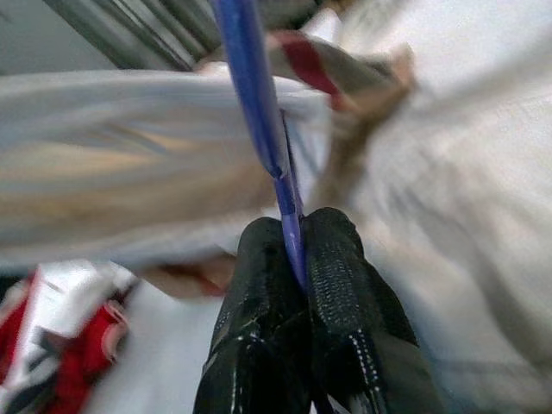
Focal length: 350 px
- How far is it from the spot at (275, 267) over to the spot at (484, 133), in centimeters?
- 20.3 cm
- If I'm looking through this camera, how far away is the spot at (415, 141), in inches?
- 9.7 in
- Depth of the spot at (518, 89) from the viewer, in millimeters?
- 226 mm
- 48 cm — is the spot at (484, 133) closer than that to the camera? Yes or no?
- yes
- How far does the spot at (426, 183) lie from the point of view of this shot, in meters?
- 0.210 m
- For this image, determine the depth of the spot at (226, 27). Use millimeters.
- 59 mm
